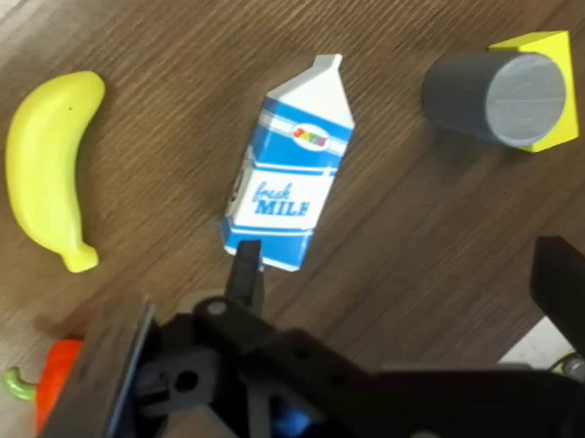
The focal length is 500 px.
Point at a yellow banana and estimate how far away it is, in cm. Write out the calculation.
Location: (45, 168)
Opposite edges: (50, 250), (56, 77)
Size in the image = sqrt((56 - 50)^2 + (250 - 77)^2) = 173 px
Physical size ≈ 8.1 cm
Depth = focal length * physical size / size in the image = 500 * 8.1 / 173 = 23.4 cm
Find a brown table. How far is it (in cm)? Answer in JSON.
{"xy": [392, 311], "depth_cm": 32.7}
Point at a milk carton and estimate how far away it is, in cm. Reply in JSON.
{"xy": [291, 176], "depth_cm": 23.2}
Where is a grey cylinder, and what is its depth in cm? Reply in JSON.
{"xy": [493, 97], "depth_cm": 22.5}
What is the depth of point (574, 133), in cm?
27.4
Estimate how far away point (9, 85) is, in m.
0.237
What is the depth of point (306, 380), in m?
0.084
